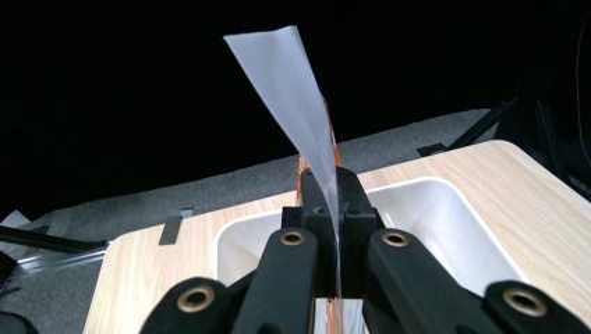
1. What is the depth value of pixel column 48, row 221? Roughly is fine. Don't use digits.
One hundred thirty-five centimetres
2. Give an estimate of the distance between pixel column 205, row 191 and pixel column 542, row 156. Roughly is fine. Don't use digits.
One hundred thirty-seven centimetres
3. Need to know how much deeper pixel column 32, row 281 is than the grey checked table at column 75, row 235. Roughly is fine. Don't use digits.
Grey checked table not visible
